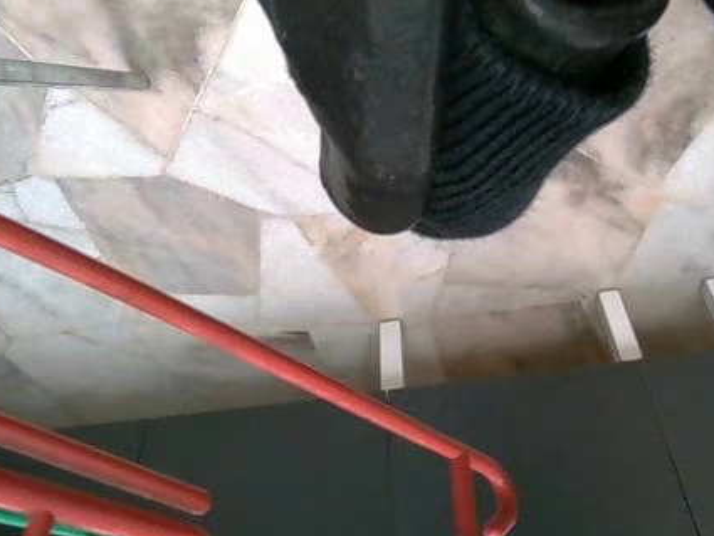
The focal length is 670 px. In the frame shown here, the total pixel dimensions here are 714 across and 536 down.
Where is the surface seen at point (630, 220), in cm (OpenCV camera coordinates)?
(44.2, -7.6, 106.2)

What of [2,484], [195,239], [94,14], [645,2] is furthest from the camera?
[195,239]

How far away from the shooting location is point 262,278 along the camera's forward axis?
114.7cm

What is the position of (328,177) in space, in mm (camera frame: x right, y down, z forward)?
(-4, -12, 91)

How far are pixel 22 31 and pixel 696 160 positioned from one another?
92.7cm

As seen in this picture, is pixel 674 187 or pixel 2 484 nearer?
pixel 2 484

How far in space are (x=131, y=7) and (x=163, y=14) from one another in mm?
36

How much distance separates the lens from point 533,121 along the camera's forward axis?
0.07 m

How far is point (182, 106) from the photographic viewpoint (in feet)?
3.01

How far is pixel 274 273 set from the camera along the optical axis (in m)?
1.14

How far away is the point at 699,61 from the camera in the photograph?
0.86m

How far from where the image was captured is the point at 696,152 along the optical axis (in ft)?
3.15

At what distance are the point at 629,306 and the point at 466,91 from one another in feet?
4.08

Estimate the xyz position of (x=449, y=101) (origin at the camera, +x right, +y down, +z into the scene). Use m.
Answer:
(0.010, -0.019, 0.076)

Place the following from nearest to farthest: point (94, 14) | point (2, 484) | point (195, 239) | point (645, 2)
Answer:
point (645, 2) → point (2, 484) → point (94, 14) → point (195, 239)

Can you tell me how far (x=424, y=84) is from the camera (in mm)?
75

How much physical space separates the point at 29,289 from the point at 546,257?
2.841ft

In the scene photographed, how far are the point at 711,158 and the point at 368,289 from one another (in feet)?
1.91

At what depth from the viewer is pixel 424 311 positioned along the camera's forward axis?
3.981ft

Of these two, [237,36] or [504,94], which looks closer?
[504,94]

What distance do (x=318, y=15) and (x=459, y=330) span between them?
3.953 ft

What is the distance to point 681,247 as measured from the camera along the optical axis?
110.7 centimetres

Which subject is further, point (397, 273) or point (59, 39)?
point (397, 273)
